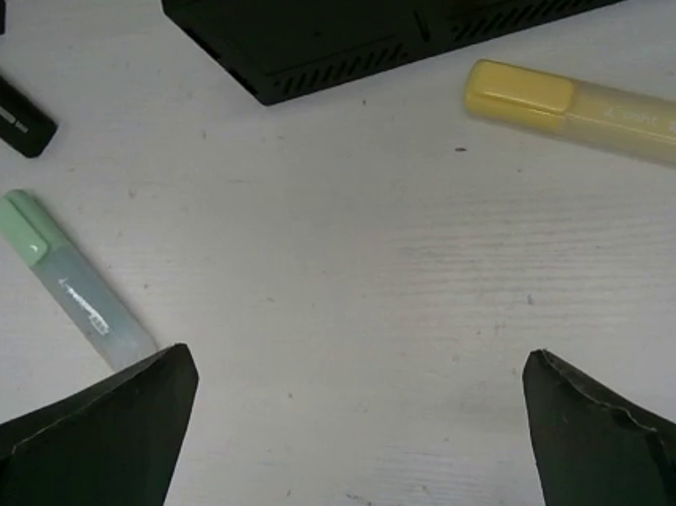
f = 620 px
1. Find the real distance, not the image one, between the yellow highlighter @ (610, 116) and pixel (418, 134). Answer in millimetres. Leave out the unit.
82
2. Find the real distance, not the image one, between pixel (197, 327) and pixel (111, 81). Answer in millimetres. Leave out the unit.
139
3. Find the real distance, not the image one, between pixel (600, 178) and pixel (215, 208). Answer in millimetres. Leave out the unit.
178
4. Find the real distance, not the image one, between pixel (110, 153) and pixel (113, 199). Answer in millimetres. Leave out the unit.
25
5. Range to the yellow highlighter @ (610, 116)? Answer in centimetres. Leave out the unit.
24.8
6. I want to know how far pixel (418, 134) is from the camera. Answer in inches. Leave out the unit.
11.2
